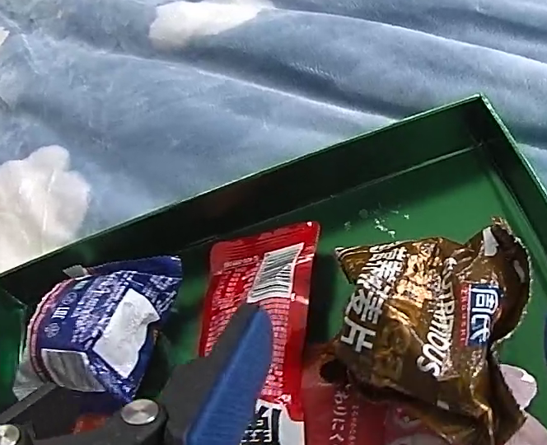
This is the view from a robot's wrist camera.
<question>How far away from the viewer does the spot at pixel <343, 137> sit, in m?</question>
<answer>I'd say 0.267m.</answer>
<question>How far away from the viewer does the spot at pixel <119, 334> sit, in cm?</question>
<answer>Roughly 21.3cm from the viewpoint.</answer>
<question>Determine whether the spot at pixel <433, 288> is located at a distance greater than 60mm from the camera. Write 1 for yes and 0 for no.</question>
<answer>1</answer>
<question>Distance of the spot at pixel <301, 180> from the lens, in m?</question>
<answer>It's roughly 0.242m from the lens.</answer>
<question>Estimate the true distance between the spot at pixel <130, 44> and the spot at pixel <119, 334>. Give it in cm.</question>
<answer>Straight line: 29.8cm.</answer>
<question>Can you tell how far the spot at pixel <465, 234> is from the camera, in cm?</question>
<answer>I'd estimate 21.3cm.</answer>
